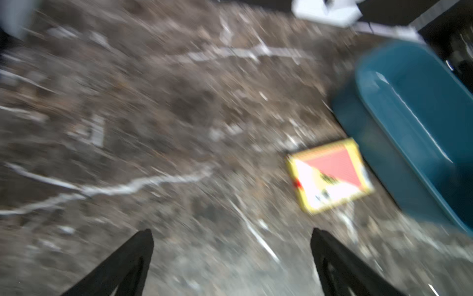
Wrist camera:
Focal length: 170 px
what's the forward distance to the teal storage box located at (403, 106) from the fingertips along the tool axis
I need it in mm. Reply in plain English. The approach depth from the fingertips to the teal storage box located at (403, 106) is about 227 millimetres.
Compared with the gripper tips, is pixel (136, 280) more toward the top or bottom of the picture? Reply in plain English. Pixel (136, 280) is closer to the bottom edge than the gripper tips.
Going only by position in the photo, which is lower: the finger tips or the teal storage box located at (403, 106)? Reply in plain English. In the photo, the finger tips appear lower than the teal storage box located at (403, 106).
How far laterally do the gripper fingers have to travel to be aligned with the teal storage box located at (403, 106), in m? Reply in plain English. The arm's lateral step to align the jaws with the teal storage box located at (403, 106) is 0.302 metres to the right.
